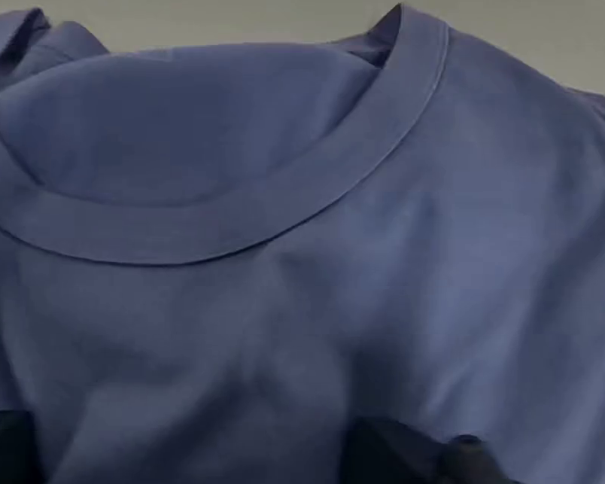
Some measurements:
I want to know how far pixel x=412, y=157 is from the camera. 12.7 cm
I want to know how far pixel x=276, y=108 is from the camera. 12.3 cm
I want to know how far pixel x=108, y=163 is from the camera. 11.3 cm
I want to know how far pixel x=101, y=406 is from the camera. 9.5 cm
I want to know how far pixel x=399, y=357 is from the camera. 11.6 cm
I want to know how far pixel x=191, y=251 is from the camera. 10.9 cm
